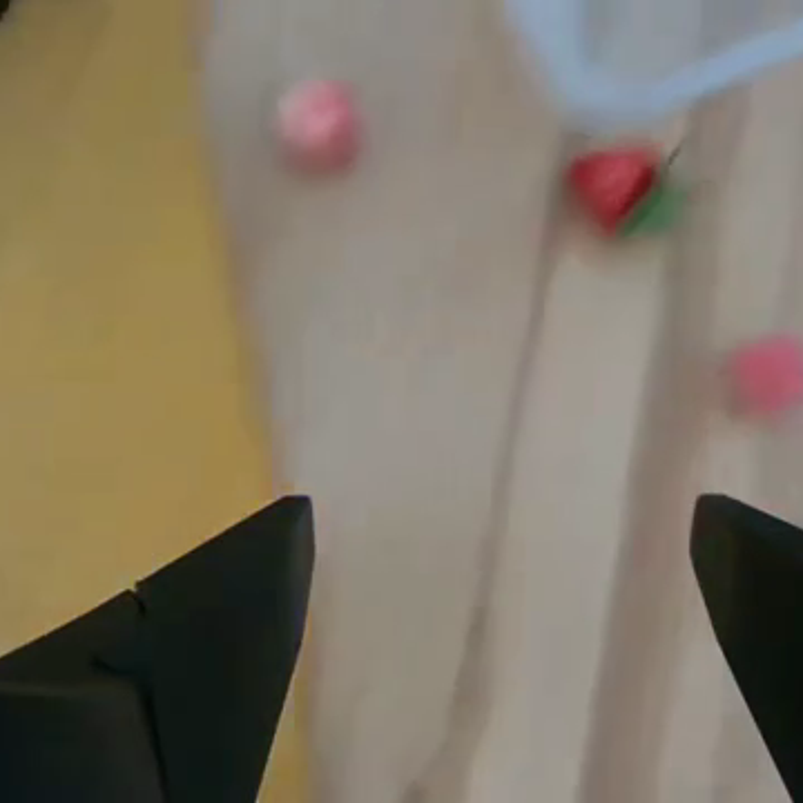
To push the red strawberry at [612, 177] toward the pink round toy fruit at [320, 126], should I put my hand on the right or left side of the red strawberry at [612, 177], as seen from the camera? Answer: Right.
Which direction, right or left, must x grow across the image so that the pink round toy fruit at [320, 126] gets a larger x than the red strawberry at [612, 177]? Answer: Left.
